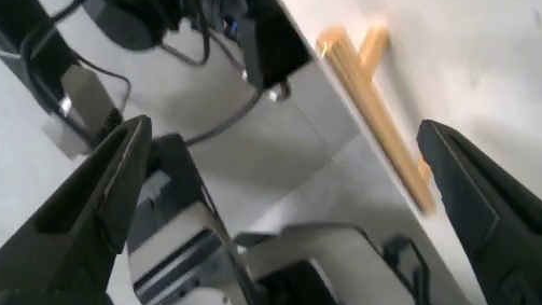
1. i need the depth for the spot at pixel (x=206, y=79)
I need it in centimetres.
73.9 cm
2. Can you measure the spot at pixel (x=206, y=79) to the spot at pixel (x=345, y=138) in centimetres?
42.8 cm
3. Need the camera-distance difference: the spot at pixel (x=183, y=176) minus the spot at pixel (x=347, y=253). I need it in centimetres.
-16.9 cm
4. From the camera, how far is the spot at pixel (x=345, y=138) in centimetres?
97.2 cm
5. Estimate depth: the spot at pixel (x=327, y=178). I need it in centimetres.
97.5 cm
